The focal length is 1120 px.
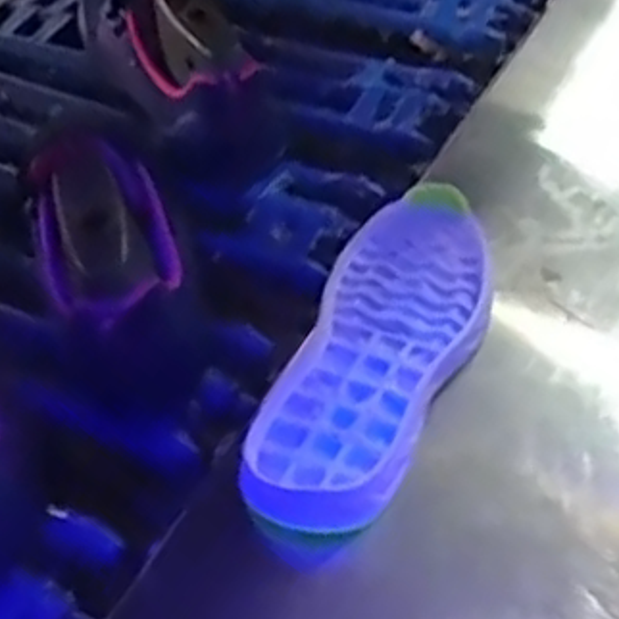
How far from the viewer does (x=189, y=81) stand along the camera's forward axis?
65.7 cm

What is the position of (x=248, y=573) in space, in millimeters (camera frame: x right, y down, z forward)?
(-29, 129, 541)

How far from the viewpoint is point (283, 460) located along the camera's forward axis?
481mm

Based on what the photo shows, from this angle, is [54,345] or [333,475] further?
[54,345]

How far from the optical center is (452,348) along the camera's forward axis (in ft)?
1.721

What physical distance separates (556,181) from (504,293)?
99 mm

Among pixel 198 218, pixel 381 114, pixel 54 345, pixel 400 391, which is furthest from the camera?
pixel 381 114

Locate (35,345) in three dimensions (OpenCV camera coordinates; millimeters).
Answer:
(-142, 19, 590)

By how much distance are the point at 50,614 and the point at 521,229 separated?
30.3 centimetres

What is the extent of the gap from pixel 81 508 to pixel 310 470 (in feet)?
0.385

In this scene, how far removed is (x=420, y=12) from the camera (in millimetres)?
843

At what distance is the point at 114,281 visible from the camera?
509mm

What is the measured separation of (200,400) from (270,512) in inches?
4.58

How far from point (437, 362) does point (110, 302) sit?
0.151m

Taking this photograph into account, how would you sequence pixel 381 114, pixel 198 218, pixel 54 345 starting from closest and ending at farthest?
pixel 54 345 < pixel 198 218 < pixel 381 114

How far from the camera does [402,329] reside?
0.540 metres

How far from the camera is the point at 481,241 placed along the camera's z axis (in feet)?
1.882

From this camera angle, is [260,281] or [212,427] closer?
[212,427]

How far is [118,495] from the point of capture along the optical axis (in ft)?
1.713

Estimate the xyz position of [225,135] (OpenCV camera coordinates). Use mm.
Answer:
(-48, -100, 660)

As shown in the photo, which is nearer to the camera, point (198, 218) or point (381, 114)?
point (198, 218)

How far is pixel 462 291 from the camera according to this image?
55.5cm

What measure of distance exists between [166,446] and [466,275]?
6.73 inches
